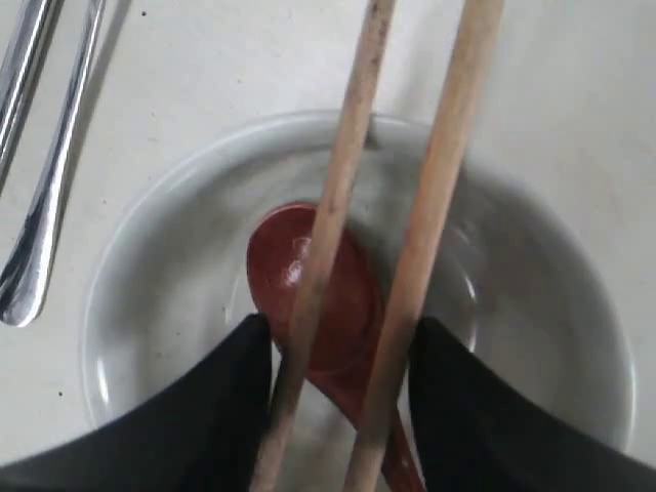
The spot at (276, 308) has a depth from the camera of 0.150 meters.
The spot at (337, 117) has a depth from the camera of 0.111 meters.
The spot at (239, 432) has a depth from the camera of 0.087 meters.
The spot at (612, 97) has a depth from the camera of 0.146 meters.
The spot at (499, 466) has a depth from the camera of 0.062 meters.
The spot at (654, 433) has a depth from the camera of 0.160 meters.
